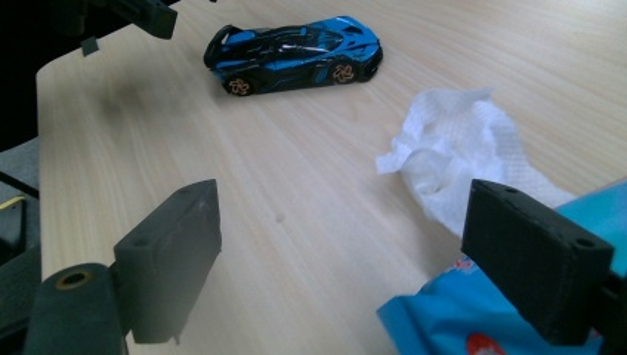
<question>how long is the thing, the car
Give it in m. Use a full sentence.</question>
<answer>The estimate for the length of the car is 0.149m.</answer>
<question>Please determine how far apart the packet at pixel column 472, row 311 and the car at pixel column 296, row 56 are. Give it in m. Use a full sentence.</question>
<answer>The distance of the packet from the car is about 0.223m.</answer>
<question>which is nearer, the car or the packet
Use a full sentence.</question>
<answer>Weighing the car against the packet for camera distance, the nearer is the packet.</answer>
